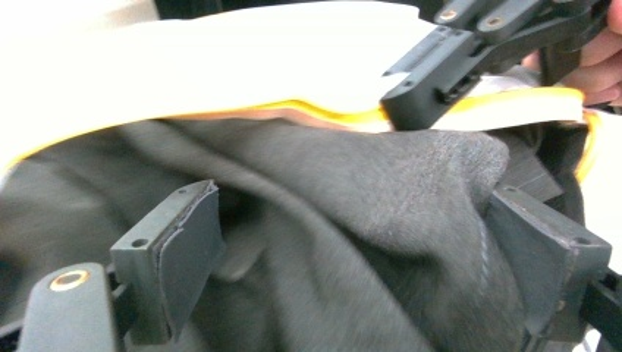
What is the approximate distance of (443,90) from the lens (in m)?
0.121

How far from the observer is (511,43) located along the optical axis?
118mm

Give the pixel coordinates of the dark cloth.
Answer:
(352, 198)

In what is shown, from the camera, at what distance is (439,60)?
0.119 m

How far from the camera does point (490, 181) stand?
0.089 m
